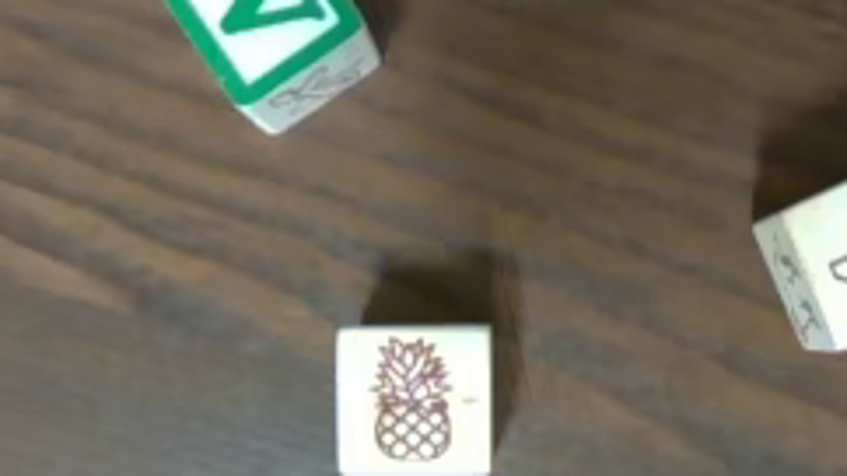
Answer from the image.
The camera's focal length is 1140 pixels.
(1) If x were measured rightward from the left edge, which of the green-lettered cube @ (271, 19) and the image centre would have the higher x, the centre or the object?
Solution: the centre
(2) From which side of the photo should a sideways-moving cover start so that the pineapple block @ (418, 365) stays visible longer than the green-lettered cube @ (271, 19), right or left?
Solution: left
